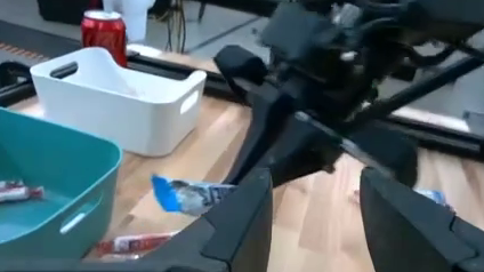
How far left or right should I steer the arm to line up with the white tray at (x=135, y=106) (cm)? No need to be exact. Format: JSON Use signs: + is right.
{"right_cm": -19}
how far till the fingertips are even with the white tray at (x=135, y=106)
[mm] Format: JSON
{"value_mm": 315}
